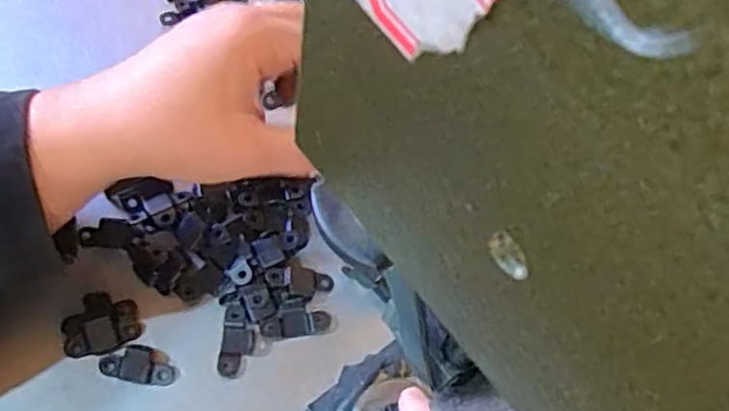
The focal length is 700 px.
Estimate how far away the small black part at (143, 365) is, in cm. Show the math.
Edges: (100, 359), (178, 374)
Physical size: about 3.8 cm
Size in the image = sqrt((178 - 100)^2 + (374 - 359)^2) = 79 px
Distance = focal length * physical size / size in the image = 700 * 3.8 / 79 = 33.7 cm
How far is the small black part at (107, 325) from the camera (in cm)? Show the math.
Edges: (60, 327), (144, 327)
Physical size: about 4.0 cm
Size in the image = 144 - 60 = 84 px
Distance = focal length * physical size / size in the image = 700 * 4.0 / 84 = 33.3 cm
